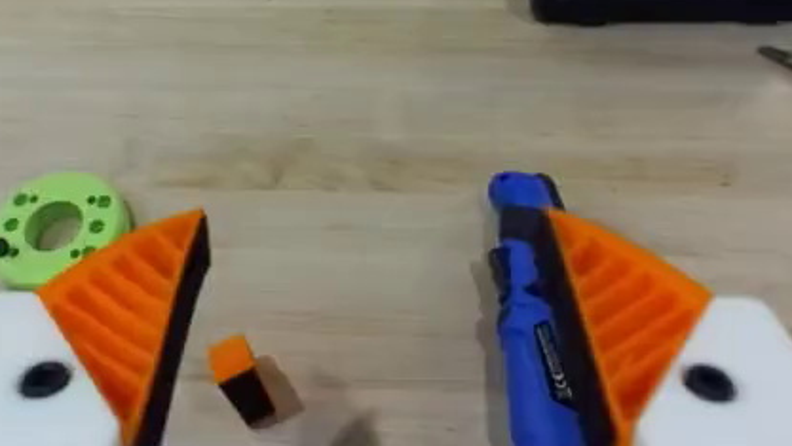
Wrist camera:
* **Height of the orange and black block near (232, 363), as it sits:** 8.6 cm
